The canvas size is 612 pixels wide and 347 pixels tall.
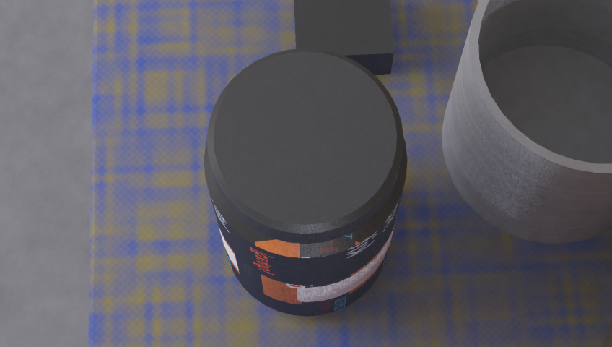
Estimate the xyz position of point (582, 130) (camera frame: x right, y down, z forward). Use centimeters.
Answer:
(10.5, -1.6, 44.8)

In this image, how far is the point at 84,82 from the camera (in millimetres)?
1389

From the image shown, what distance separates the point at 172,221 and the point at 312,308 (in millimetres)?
67

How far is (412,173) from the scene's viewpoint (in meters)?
0.447

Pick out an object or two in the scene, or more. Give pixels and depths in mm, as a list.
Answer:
- jar (306, 178): 330 mm

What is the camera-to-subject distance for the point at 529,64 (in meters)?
0.456

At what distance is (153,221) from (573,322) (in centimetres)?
15.9

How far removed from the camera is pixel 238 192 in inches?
12.93

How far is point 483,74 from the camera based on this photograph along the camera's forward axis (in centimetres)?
45.5

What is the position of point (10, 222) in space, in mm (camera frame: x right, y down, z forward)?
(-335, 55, 1336)

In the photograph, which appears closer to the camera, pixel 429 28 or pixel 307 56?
pixel 307 56

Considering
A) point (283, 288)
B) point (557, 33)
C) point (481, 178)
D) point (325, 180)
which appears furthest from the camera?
point (557, 33)

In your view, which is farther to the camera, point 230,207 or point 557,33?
point 557,33

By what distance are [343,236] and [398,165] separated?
0.026 meters

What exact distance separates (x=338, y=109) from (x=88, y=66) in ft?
3.601

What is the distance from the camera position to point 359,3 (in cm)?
44.7

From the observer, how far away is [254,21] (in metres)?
0.467

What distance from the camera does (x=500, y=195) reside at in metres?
0.410
